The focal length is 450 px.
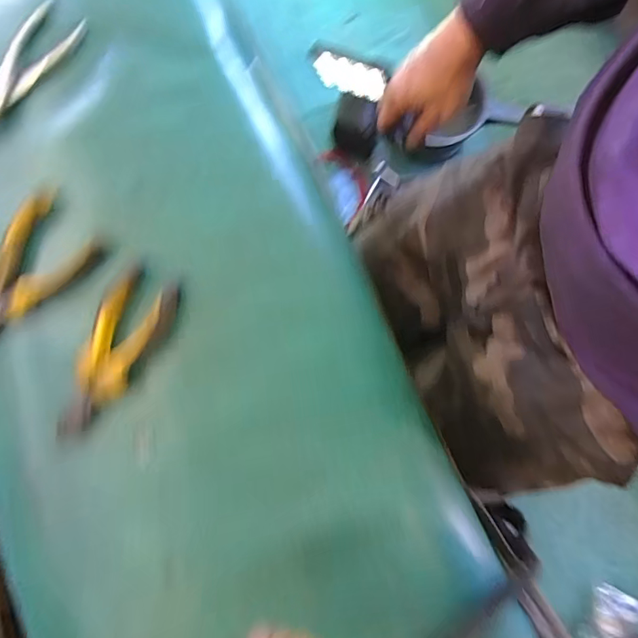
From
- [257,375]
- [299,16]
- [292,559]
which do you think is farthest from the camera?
[299,16]

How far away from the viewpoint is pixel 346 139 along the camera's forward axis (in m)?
0.76

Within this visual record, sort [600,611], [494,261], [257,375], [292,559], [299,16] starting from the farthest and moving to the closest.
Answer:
[299,16] > [600,611] > [494,261] > [257,375] > [292,559]

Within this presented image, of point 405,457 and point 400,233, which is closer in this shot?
point 405,457

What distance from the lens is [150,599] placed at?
360mm

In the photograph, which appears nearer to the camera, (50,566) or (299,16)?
(50,566)

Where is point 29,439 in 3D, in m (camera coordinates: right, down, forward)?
(-0.221, 0.091, 0.386)

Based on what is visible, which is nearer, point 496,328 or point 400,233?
point 496,328

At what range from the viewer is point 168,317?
1.304 ft

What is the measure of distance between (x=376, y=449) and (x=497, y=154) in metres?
0.32

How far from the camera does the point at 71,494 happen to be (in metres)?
0.38

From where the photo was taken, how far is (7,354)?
1.321 feet

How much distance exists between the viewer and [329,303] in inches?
16.17

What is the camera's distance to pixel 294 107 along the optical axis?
2.630 ft

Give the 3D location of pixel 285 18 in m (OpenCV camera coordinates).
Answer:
(-0.060, -0.568, 0.826)

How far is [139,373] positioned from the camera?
39.9 cm

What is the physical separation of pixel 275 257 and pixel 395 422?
0.18 meters

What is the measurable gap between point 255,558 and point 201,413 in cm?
11.8

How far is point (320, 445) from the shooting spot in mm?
380

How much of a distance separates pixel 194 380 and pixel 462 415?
0.28m

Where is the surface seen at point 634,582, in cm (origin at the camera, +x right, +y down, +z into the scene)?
(46.3, 38.4, 63.8)

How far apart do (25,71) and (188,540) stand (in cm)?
44.7

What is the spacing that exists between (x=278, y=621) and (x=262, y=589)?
0.077 feet
